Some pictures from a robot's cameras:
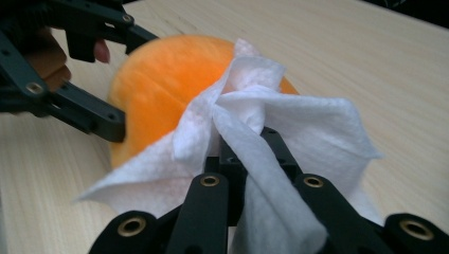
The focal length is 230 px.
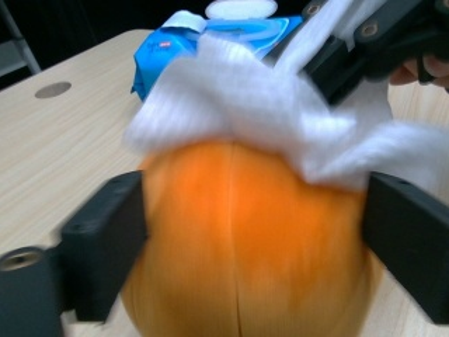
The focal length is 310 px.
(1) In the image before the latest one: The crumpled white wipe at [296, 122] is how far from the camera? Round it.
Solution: roughly 0.12 metres
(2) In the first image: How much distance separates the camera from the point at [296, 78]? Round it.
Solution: roughly 0.29 metres
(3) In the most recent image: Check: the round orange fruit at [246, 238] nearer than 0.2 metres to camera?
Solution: yes
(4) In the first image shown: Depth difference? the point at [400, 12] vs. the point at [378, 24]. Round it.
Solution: roughly 1.13 metres
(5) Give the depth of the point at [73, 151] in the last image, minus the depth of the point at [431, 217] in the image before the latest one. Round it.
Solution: 0.13 metres
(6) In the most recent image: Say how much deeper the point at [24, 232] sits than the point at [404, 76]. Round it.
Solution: roughly 0.07 metres
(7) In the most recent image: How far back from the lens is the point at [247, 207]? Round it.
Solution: roughly 0.09 metres
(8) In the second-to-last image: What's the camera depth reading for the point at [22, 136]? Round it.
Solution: roughly 0.23 metres
